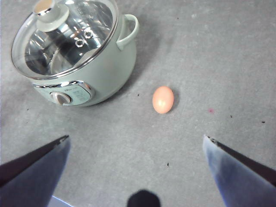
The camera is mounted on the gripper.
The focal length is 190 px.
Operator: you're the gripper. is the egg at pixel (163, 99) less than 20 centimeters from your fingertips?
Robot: no
